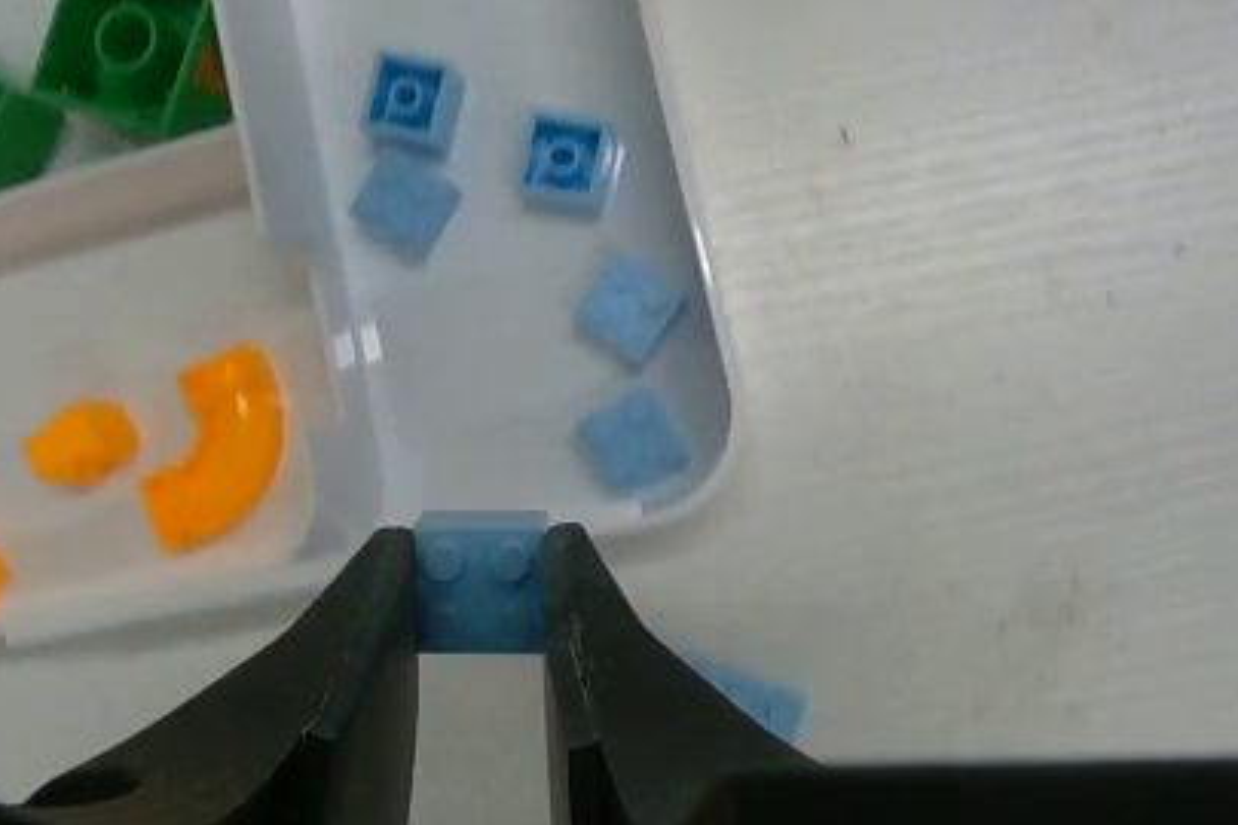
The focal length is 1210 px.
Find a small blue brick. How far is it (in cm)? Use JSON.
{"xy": [414, 105], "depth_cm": 23.7}
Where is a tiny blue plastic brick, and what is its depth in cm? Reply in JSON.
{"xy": [481, 603], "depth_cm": 13.7}
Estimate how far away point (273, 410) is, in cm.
24.0
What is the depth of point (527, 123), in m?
0.24
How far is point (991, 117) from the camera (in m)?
0.23
